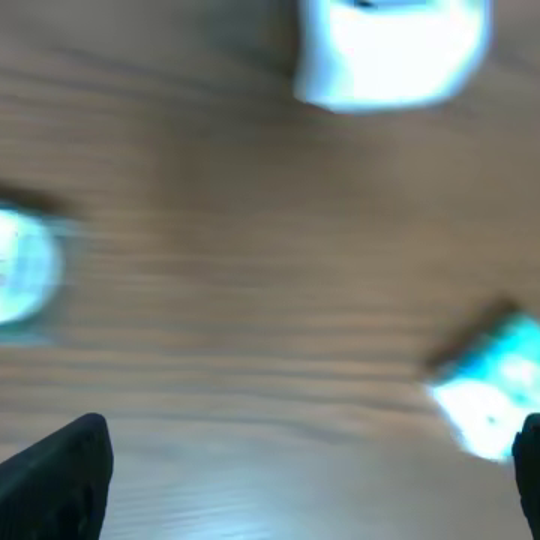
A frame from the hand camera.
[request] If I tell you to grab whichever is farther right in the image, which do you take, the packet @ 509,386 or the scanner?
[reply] the packet
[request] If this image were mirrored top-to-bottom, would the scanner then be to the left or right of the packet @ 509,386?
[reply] left
